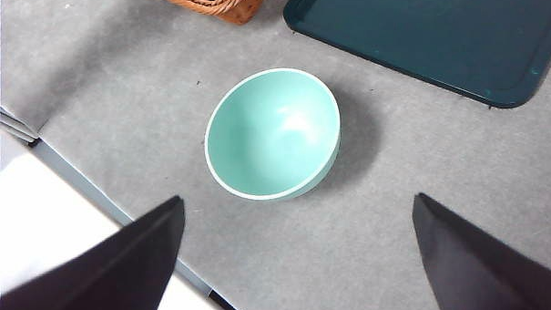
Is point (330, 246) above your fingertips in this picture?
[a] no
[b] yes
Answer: [a]
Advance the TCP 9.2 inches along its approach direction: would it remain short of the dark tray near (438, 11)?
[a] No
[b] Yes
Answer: [b]
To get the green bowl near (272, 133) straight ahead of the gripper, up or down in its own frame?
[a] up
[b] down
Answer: [b]
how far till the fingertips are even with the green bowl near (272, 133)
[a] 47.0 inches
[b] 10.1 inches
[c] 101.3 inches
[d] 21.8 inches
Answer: [b]
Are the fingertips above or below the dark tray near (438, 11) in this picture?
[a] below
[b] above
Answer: [a]
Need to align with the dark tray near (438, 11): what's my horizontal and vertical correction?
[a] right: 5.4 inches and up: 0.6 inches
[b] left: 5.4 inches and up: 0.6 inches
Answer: [a]
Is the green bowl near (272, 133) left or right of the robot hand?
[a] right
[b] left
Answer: [b]
